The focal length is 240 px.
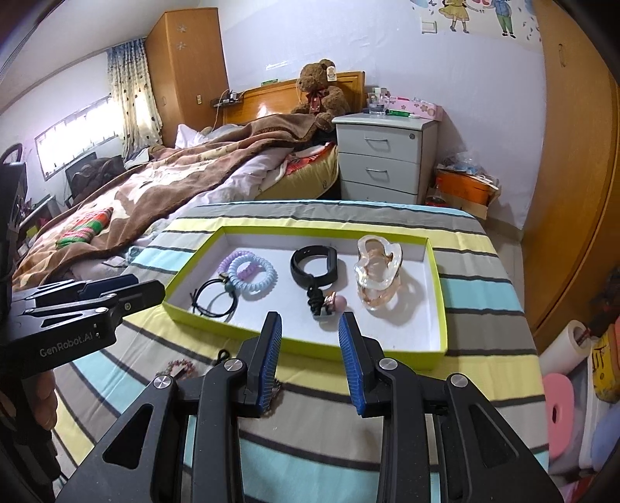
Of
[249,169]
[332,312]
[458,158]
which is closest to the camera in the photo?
[332,312]

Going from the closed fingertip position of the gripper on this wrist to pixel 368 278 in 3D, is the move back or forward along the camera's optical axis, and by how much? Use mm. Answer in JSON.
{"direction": "forward", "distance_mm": 77}

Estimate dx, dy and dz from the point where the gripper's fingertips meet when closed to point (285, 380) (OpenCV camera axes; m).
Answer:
(-0.020, 0.064, 0.051)

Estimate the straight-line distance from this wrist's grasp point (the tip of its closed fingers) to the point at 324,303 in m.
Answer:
0.091

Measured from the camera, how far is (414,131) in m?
0.758

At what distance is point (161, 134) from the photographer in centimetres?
206.8

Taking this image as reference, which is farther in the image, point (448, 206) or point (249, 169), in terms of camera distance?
point (448, 206)

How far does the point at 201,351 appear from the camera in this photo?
207 mm

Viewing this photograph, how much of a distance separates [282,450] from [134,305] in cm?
14.6

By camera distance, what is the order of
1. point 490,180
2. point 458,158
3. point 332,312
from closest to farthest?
point 332,312, point 490,180, point 458,158

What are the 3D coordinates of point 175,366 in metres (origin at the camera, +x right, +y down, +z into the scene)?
(-0.126, 0.101, 0.185)

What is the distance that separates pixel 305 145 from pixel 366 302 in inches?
40.68

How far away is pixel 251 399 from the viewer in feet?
0.212

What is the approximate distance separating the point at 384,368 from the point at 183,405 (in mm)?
70

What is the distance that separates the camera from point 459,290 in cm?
22.7

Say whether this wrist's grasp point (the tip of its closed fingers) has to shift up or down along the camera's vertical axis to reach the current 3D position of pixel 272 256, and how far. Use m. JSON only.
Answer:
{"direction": "up", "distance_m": 0.041}

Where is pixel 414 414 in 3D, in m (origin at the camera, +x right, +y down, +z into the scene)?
(0.029, 0.043, 0.051)

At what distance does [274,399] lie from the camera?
16.7 cm

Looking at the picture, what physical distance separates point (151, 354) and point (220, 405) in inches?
8.46

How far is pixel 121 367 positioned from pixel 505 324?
42.1 cm

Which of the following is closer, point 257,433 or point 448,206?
point 257,433

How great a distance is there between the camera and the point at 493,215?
1073 mm

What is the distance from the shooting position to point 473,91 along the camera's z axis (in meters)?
0.776

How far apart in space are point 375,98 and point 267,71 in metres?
1.038

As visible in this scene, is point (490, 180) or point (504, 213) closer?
point (490, 180)

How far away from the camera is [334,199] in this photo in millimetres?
1199

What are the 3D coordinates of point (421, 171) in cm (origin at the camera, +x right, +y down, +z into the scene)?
(48.3, -37.7, 88.6)
